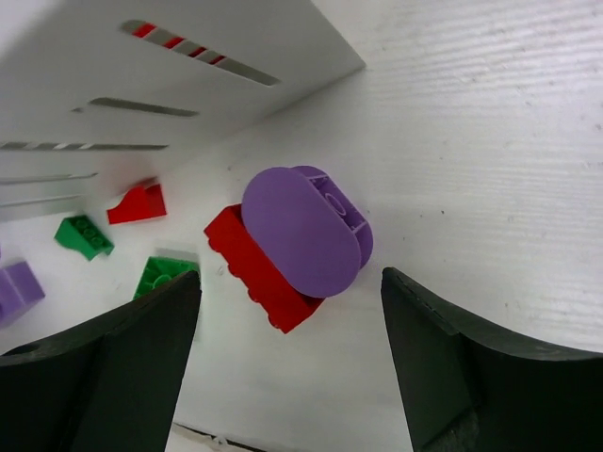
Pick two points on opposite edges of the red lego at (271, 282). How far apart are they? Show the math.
Physical span ≈ 6.3 cm
Endpoints: (214, 218), (305, 320)
Apparent span = √((305 − 214)² + (320 − 218)²) = 137 px
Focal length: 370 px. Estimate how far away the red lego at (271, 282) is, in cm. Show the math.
Depth = focal length × physical span / apparent span = 370 × 6.3 / 137 = 17.0 cm
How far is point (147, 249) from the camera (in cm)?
23.6
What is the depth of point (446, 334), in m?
0.081
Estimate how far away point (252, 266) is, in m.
0.174
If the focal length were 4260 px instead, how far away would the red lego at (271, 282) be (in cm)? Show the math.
Depth = focal length × physical span / apparent span = 4260 × 6.3 / 137 = 195.9 cm
